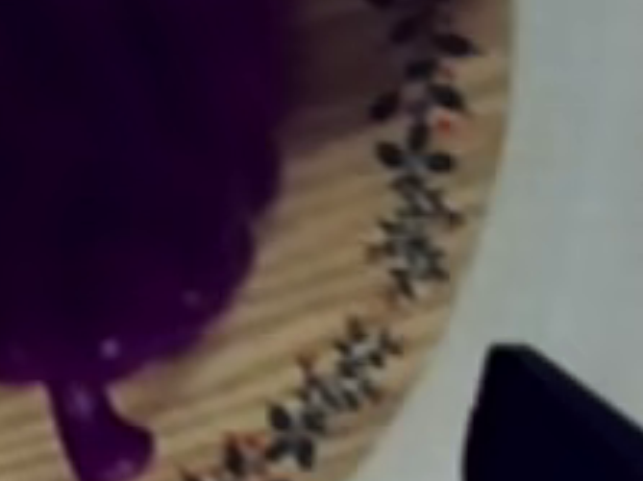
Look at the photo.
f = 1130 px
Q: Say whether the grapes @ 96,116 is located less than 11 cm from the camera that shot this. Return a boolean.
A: False
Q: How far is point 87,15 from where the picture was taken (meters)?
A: The camera is 0.158 m from point 87,15.
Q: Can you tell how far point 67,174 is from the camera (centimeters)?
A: About 16.3 cm from the camera.
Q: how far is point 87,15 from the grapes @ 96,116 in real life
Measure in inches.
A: My estimate is 0.6 in.
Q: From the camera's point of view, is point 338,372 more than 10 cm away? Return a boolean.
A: True
